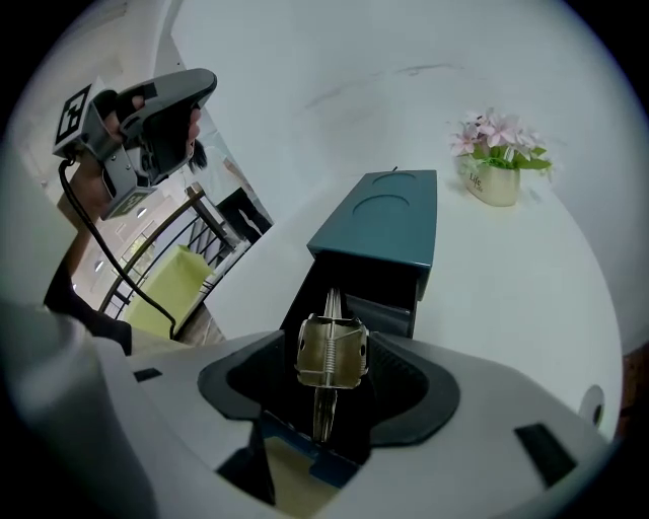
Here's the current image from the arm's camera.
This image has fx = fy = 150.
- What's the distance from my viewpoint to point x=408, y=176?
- Approx. 9.5 in.
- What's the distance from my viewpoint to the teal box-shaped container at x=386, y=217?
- Approx. 7.4 in.
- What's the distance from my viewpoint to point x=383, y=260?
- Approx. 6.0 in.
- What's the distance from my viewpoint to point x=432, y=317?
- Approx. 6.3 in.
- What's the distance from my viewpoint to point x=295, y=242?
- Approx. 14.6 in.
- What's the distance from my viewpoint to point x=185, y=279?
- Approx. 44.6 in.
